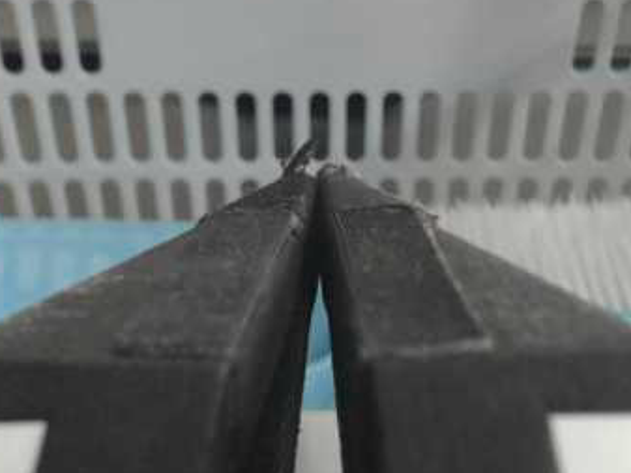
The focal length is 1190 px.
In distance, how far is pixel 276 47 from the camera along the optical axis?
0.461 meters

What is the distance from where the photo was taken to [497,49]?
466 millimetres

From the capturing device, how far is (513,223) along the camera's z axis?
1.657ft

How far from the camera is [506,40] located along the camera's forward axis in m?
0.463

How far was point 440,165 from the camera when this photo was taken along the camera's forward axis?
1.658 feet
